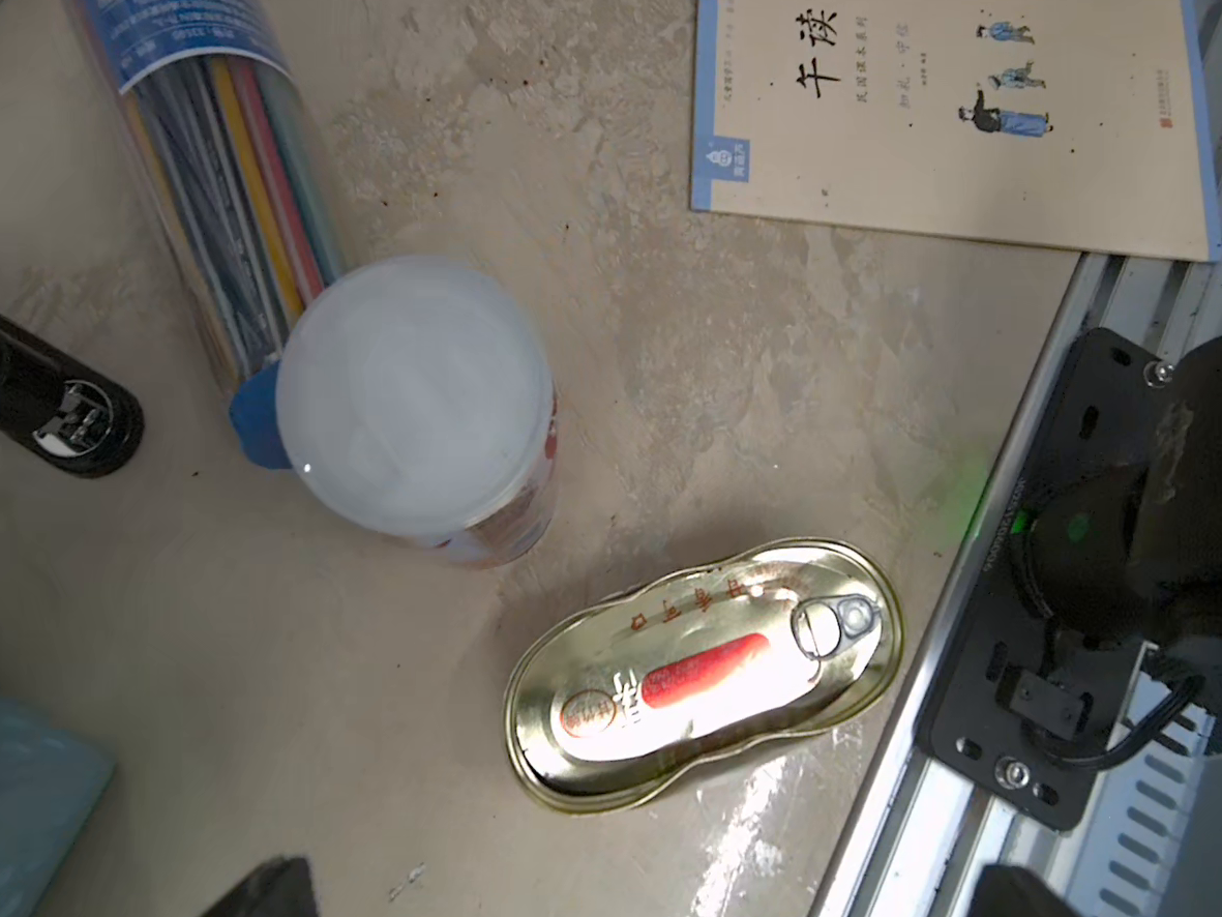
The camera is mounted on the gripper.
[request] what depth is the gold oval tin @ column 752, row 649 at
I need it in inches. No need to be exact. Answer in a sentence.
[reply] The z-distance from the camera to the gold oval tin @ column 752, row 649 is 10 inches.
